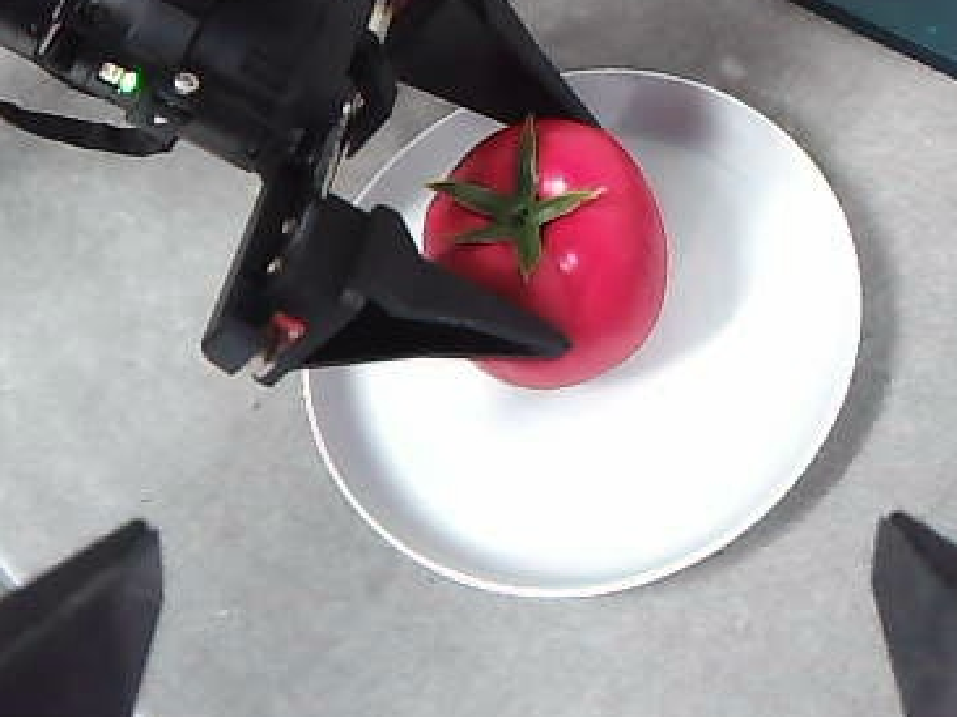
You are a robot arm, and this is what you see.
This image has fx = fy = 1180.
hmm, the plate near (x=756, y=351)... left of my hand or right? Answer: Right.
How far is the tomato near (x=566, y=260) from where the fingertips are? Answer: 0.207 m.
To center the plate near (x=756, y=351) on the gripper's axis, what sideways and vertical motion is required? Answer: Right: 0.075 m and down: 0.087 m.
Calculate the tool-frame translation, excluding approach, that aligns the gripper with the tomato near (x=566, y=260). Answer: Right: 0.013 m and down: 0.044 m.
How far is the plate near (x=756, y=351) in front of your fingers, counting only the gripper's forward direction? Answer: 0.234 m.
